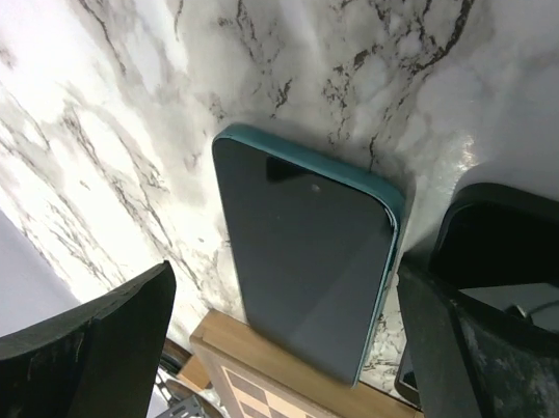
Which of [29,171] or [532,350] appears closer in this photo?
[532,350]

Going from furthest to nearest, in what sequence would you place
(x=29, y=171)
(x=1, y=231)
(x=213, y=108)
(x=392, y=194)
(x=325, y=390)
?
(x=1, y=231), (x=29, y=171), (x=325, y=390), (x=213, y=108), (x=392, y=194)

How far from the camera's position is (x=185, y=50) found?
13.1 centimetres

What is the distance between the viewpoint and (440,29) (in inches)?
3.44

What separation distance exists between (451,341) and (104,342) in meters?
0.084

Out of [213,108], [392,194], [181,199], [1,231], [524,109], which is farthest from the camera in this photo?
[1,231]

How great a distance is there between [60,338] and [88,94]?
4.88 inches

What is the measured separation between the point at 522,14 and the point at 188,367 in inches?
14.13

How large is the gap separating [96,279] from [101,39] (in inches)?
11.18

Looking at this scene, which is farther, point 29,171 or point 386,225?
point 29,171

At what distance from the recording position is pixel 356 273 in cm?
14.7

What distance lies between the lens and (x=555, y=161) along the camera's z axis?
9.2cm

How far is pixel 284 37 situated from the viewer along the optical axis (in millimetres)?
109

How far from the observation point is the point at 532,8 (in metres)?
0.076

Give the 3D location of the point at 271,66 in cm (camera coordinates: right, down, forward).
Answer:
(-0.2, -4.1, 11.8)

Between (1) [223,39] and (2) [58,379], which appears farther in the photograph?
(1) [223,39]

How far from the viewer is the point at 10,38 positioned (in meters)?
0.179

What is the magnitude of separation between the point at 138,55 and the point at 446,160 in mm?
108

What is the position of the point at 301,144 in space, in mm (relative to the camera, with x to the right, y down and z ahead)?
(7, -21, 132)

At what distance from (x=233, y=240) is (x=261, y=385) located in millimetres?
118

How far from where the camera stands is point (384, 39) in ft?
0.313

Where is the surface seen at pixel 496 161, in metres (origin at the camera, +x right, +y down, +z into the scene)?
(0.055, -0.012, 0.100)

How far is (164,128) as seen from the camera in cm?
16.5
